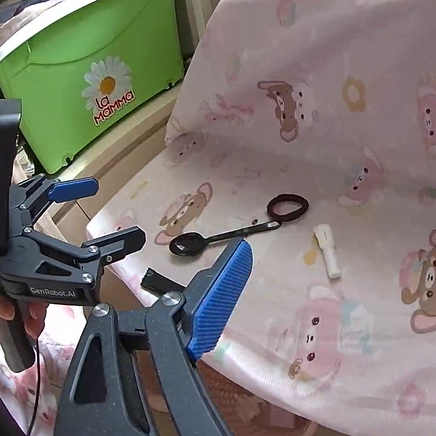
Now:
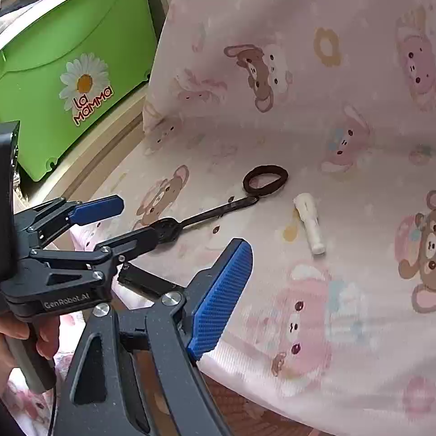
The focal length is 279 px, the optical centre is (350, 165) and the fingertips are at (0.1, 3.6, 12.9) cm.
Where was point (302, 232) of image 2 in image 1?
[320, 258]
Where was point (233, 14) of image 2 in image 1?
[269, 51]
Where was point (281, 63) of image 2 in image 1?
[309, 101]
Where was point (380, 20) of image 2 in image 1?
[405, 77]
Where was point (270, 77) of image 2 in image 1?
[297, 111]
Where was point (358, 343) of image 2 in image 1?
[364, 354]
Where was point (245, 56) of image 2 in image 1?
[275, 89]
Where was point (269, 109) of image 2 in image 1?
[292, 140]
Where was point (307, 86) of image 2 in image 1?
[331, 125]
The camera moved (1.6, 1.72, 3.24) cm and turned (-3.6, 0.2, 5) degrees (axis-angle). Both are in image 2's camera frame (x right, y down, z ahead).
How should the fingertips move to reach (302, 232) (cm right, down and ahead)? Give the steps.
Same point in image 1: (320, 258)
Lens distortion: small
Corrected for the turn = (320, 258) rotated by (3.6, -0.2, -5) degrees = (327, 241)
Shift in x = 327 − 302 = 25 px
Pixels from centre = 327 − 350 = -23 px
Depth = (focal length × move right − pixels from centre × move ahead) / shift = (279 × 1.6 − (-23) × 3.24) / 25 = (446.4 − (-74.52)) / 25 = 520.92 / 25 = 20.8 cm
Right of the camera ≈ -3.7 cm
Down from the camera ≈ 5.1 cm
From the fingertips = (right, down, depth) − fingertips = (-3.7, 5.1, 20.8) − (0.1, 3.6, 12.9) = (-3.8, 1.5, 7.9) cm
Between the fingers? no
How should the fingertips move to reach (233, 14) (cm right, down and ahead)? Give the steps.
Same point in image 1: (269, 51)
Lens distortion: too large to triangulate
Depth by eye ≈ 20.8 cm
Right of the camera ≈ -10.6 cm
Down from the camera ≈ -13.7 cm
From the fingertips = (right, down, depth) − fingertips = (-10.6, -13.7, 20.8) − (0.1, 3.6, 12.9) = (-10.7, -17.3, 7.9) cm
Between the fingers? no
